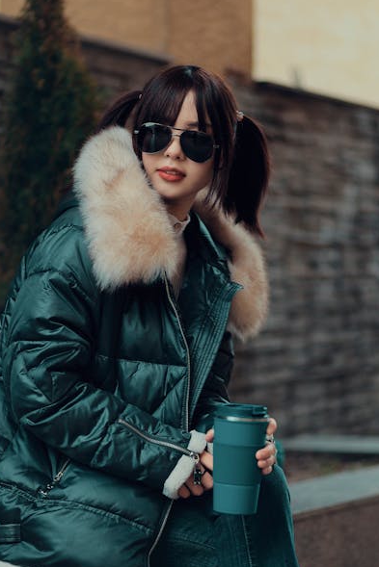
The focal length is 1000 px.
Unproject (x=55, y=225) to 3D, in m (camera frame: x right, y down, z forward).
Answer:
(-0.31, -0.13, 2.32)

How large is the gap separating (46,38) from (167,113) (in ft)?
5.61

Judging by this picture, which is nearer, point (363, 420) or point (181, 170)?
point (181, 170)

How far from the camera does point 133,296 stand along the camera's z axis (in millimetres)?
2339

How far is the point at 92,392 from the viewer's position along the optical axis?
2.14 m

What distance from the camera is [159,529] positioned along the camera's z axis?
2.20 metres

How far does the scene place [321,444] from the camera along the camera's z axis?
18.8 ft

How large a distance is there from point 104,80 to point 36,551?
3.35 meters

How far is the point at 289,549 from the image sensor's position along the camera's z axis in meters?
2.29

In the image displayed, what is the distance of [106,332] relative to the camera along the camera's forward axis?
2.26 metres

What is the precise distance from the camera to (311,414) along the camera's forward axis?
6574 millimetres

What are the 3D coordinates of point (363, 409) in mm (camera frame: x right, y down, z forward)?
(1233, 897, 7052)

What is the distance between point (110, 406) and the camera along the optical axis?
2141 millimetres

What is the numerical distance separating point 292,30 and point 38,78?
9.67ft

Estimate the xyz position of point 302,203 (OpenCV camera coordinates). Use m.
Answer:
(0.73, -0.52, 6.45)

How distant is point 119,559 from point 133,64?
3.60 m

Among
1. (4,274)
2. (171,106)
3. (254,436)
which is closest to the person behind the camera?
(254,436)

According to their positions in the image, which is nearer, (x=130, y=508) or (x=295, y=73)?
(x=130, y=508)

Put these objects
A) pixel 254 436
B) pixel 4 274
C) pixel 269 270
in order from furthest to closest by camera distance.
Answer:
pixel 269 270 > pixel 4 274 > pixel 254 436

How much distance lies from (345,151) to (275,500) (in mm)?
4790

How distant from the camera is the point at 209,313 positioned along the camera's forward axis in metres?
2.47

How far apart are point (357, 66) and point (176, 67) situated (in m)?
4.77

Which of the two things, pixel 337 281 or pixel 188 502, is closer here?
pixel 188 502
